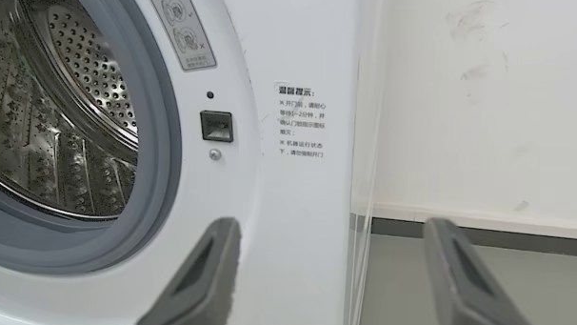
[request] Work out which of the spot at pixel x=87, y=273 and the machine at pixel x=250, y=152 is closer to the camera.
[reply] The machine at pixel x=250, y=152
